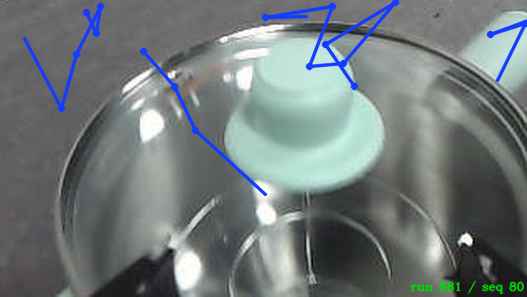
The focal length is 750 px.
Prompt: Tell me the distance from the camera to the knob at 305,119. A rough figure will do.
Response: 8in

